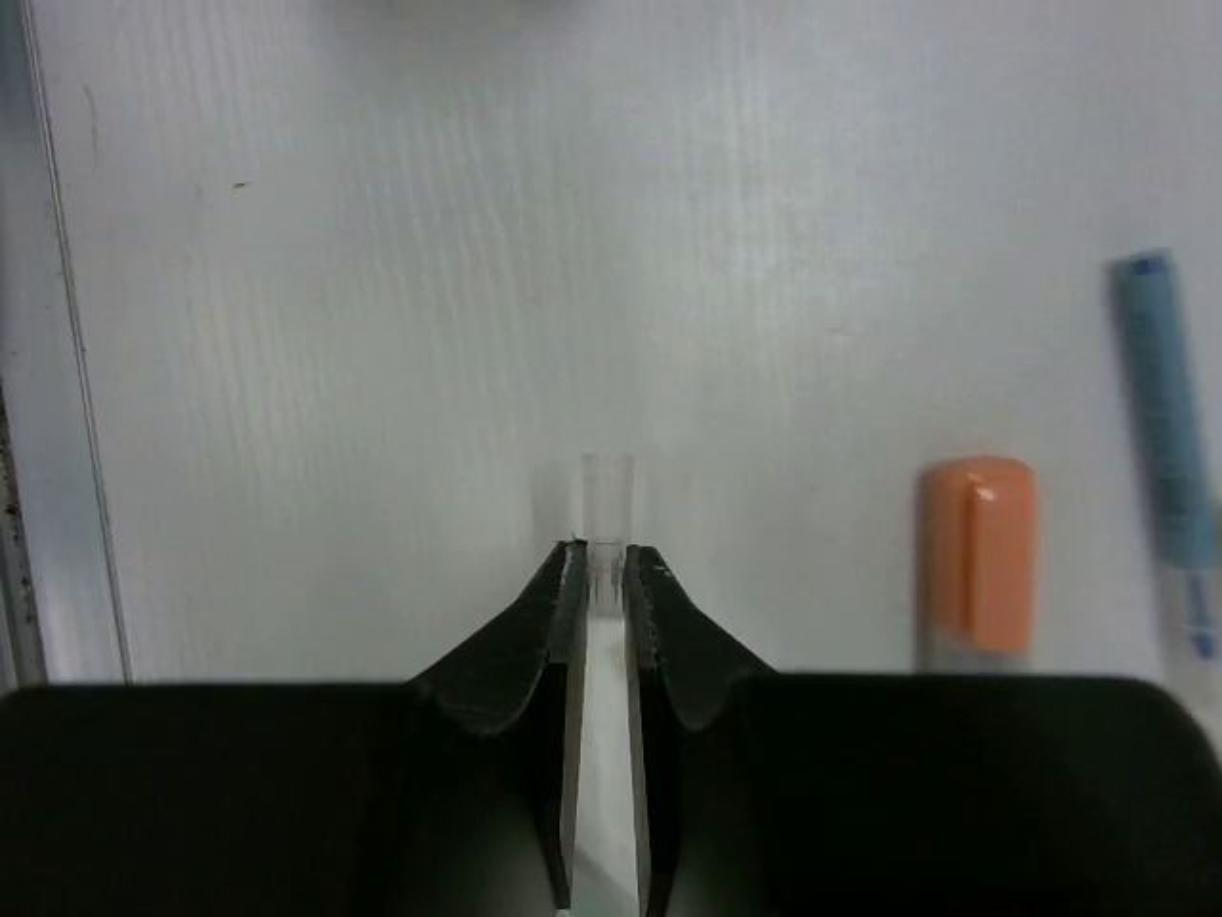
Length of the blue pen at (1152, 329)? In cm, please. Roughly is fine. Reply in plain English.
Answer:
The length of the blue pen at (1152, 329) is about 12 cm.
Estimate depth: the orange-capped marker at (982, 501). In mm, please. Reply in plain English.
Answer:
Along the camera's viewing axis, the orange-capped marker at (982, 501) is 174 mm out.
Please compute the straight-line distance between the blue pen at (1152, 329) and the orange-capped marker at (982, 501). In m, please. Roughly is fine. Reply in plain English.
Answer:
distance from the blue pen at (1152, 329) to the orange-capped marker at (982, 501) is roughly 0.06 m
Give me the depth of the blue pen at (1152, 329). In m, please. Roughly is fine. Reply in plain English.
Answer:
From where the picture was taken, the blue pen at (1152, 329) is about 0.18 m away.
